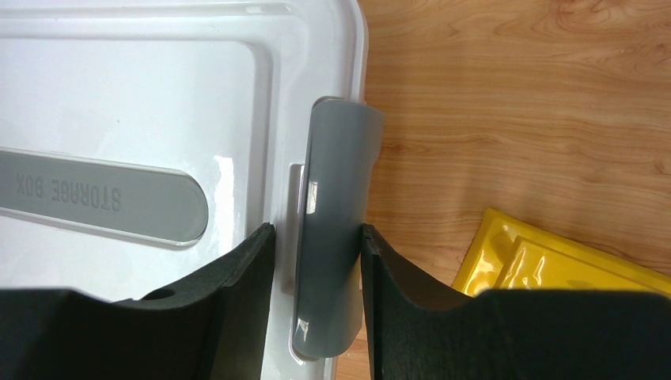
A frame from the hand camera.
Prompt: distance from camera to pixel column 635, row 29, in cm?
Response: About 22.5 cm.

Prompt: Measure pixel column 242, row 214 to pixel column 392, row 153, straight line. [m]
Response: About 0.164 m.

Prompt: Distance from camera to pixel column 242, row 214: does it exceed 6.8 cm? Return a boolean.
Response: True

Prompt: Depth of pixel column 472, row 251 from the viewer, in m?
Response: About 0.261 m.

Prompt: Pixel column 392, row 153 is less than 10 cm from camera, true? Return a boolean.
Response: False

